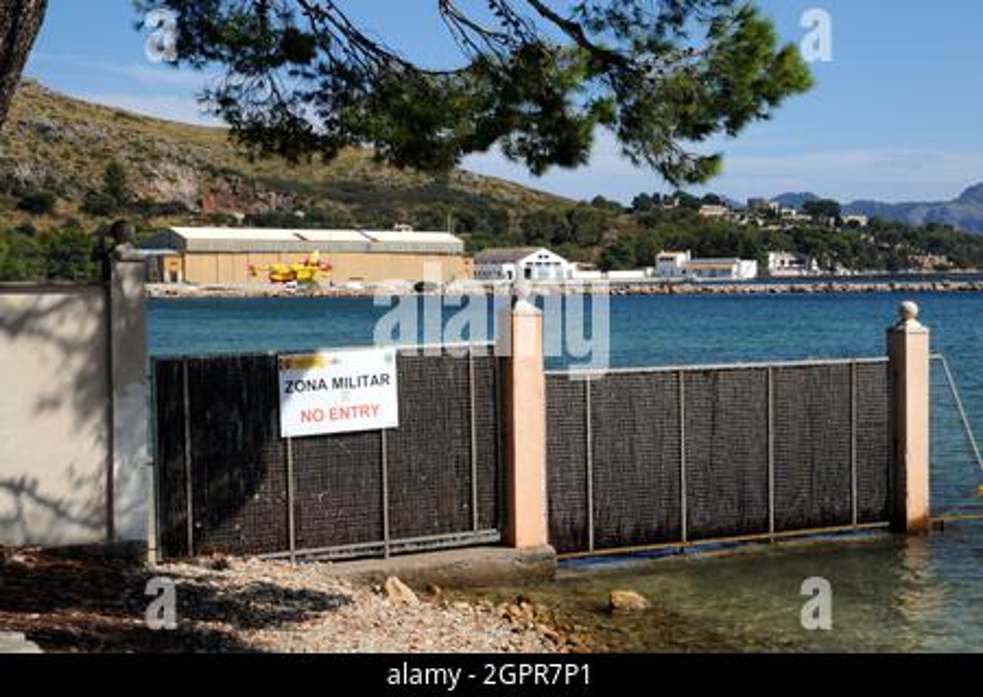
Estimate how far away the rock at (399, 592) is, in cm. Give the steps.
Edges: (386, 578), (417, 603)
Actual size: about 37.0 cm
Size in the image = sqrt((417 - 386)^2 + (603 - 578)^2) = 40 px
Focal length: about 1370 px
Depth = focal length * actual size / size in the image = 1370 * 37.0 / 40 = 1267.2 cm
